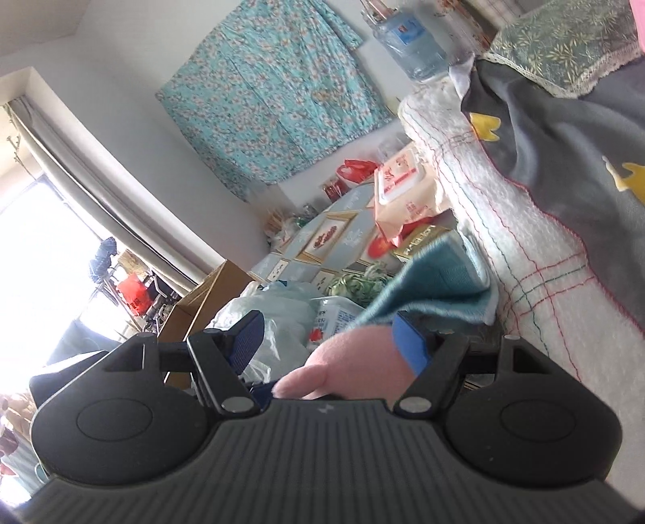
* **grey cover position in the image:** <544, 133>
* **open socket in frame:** False.
